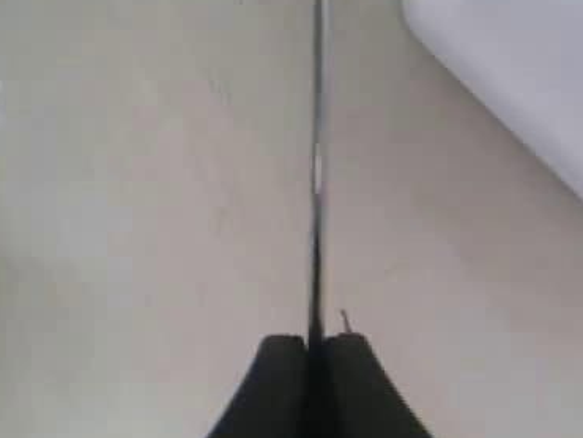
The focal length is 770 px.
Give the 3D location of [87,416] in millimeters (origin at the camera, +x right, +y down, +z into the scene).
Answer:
(-80, 78, 315)

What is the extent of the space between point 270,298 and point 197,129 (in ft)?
0.30

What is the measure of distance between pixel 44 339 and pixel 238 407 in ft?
0.94

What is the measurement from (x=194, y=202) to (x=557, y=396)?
0.17 m

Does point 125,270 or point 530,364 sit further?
point 125,270

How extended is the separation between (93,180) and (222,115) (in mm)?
94

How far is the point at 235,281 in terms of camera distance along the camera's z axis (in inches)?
10.73

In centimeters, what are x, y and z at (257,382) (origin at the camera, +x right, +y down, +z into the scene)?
(-0.4, 2.1, 10.1)

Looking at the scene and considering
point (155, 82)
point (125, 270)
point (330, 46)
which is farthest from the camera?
point (155, 82)

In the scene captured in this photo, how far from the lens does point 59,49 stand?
44.6cm

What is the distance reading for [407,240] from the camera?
22.2 cm

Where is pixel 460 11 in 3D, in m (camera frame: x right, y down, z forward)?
(0.051, -0.062, 0.229)

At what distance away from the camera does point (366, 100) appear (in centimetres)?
24.9

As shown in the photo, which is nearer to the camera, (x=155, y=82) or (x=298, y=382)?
(x=298, y=382)

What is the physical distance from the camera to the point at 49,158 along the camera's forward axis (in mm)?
412

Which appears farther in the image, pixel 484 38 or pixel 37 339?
pixel 37 339

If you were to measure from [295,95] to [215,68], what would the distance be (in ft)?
0.19

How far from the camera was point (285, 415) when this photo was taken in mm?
92

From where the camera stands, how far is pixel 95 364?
12.68 inches

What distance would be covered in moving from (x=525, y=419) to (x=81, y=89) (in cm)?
30.4

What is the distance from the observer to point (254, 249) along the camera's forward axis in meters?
0.27

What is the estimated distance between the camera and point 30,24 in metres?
0.49

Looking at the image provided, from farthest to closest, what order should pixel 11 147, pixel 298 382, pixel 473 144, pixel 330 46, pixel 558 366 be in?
1. pixel 11 147
2. pixel 330 46
3. pixel 473 144
4. pixel 558 366
5. pixel 298 382
